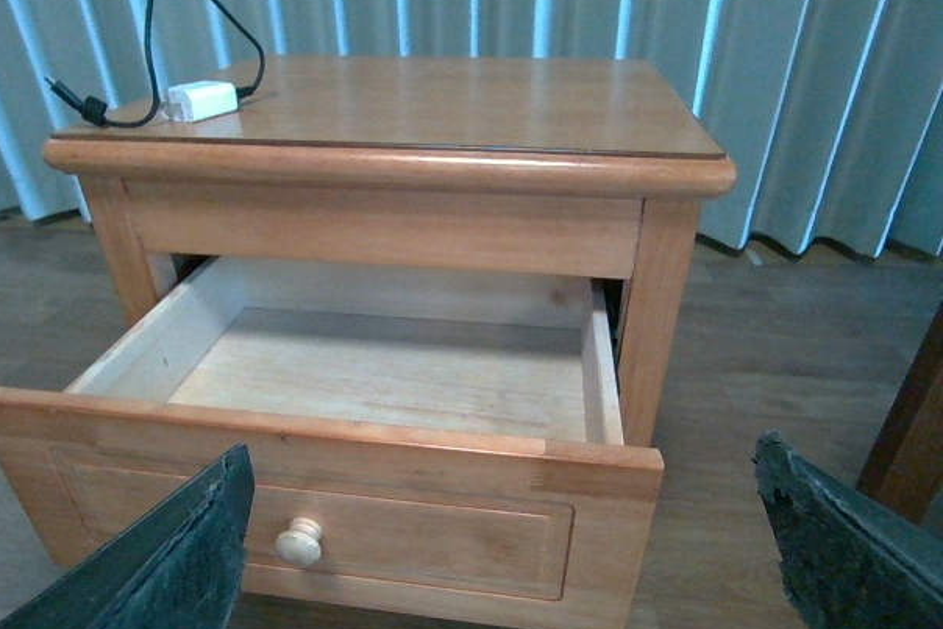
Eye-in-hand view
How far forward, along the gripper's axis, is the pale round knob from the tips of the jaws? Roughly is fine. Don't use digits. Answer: fifteen centimetres
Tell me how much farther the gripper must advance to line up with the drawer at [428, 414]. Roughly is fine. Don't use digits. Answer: thirty-one centimetres
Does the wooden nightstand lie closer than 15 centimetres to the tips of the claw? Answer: no
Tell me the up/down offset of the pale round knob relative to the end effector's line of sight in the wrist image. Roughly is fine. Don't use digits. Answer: down twenty centimetres
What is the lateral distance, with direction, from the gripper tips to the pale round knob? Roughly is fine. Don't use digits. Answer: left nine centimetres
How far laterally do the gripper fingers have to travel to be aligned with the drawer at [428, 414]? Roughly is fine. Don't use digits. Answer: left two centimetres
